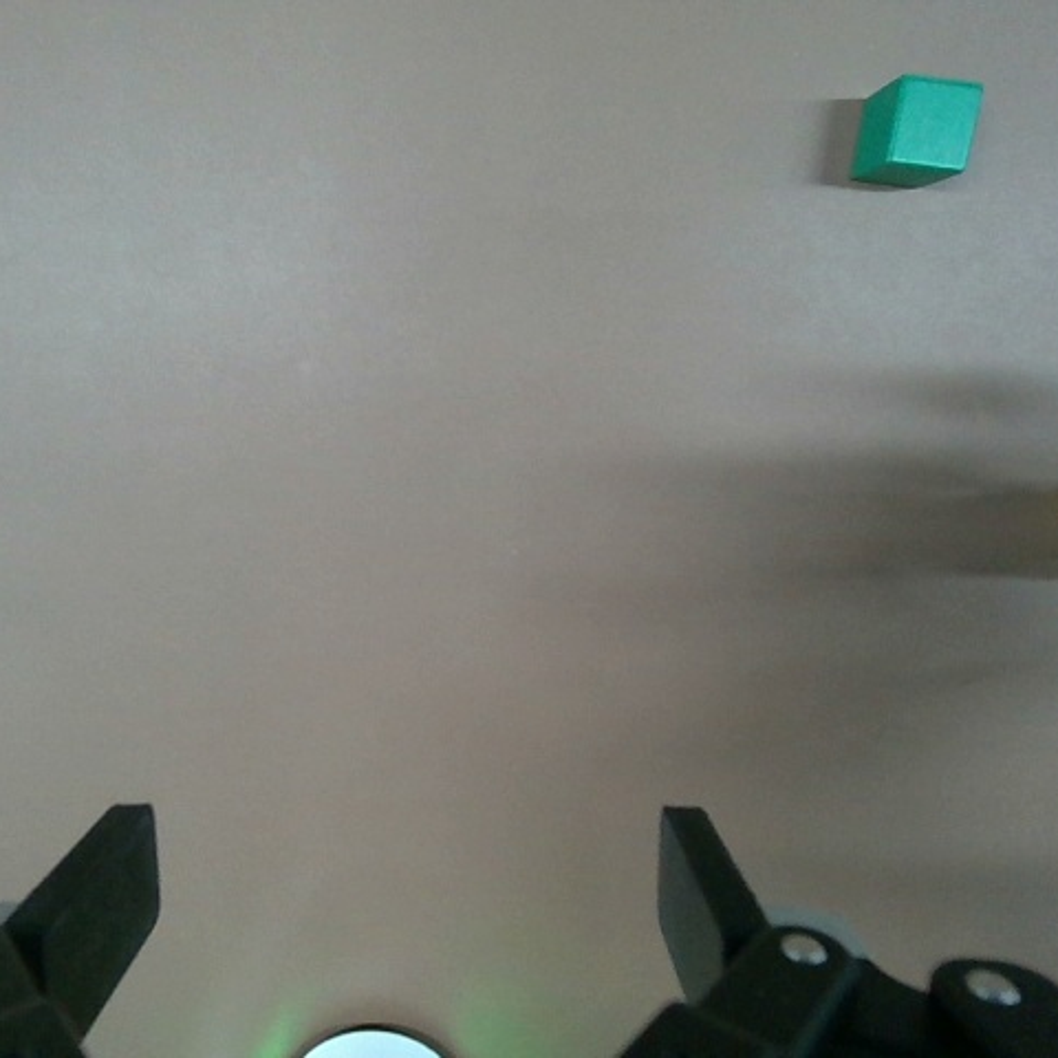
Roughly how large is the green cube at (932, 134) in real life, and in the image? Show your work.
Physical size ≈ 6.3 cm
Endpoints: (862, 125), (971, 139)
Size in the image = √((971 - 862)² + (139 - 125)²) = 110 px
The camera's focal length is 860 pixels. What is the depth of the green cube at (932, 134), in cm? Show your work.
Depth = focal length · physical size / size in the image = 860 · 6.3 / 110 = 49.3 cm
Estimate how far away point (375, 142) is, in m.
0.551
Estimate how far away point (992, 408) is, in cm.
58.4
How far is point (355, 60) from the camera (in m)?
0.541
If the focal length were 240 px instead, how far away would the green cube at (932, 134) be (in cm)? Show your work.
Depth = focal length · physical size / size in the image = 240 · 6.3 / 110 = 13.7 cm
